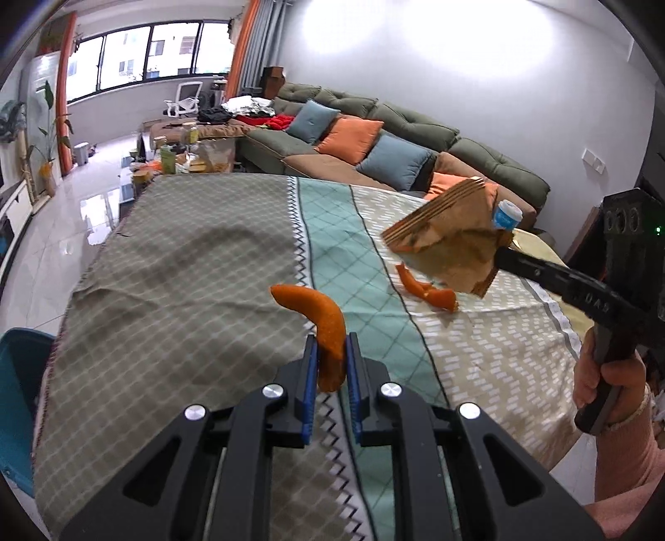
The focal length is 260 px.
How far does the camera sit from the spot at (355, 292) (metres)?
0.227

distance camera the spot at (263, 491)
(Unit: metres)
0.043

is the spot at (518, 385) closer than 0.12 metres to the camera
no

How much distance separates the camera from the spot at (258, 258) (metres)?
0.223

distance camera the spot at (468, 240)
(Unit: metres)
0.166

